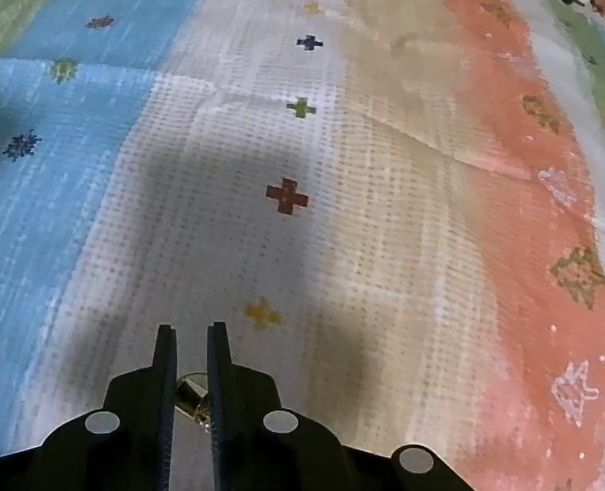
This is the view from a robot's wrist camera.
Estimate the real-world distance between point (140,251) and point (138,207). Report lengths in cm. 2 centimetres.
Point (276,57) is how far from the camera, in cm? 25 centimetres.
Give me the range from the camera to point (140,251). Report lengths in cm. 18 centimetres.
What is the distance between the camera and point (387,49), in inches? 11 inches.
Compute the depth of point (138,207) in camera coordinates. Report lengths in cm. 19 centimetres.
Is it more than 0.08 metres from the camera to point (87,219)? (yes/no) Yes.
